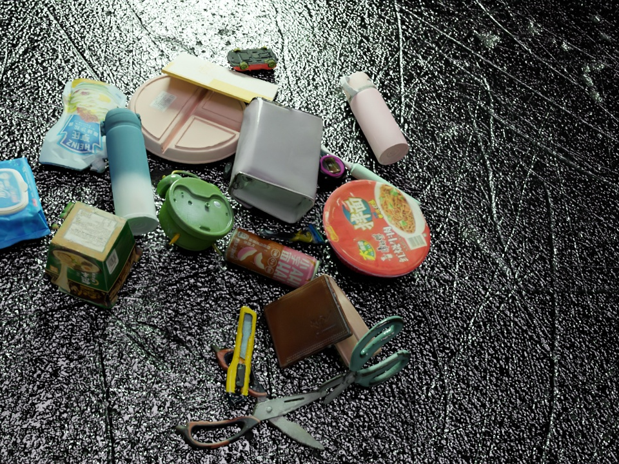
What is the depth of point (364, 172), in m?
1.102
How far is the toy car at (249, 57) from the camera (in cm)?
120.8
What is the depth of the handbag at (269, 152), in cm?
103.6
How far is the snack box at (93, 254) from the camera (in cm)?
86.4
